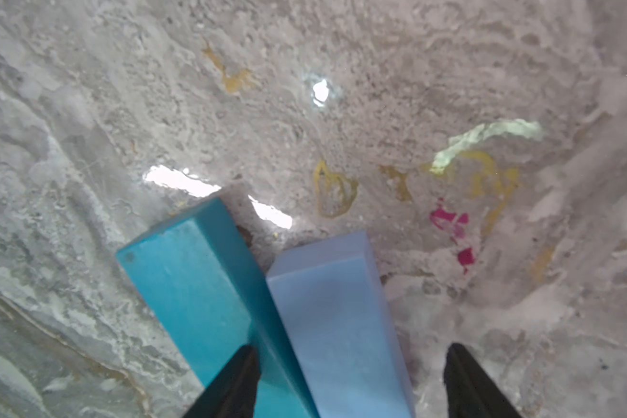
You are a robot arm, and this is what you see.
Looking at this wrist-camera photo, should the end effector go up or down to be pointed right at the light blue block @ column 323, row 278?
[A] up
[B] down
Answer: [A]
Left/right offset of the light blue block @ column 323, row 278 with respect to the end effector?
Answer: left: 0.007 m
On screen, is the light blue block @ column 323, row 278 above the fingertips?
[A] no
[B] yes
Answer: [B]
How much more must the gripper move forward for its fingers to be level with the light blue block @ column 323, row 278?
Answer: 0.005 m
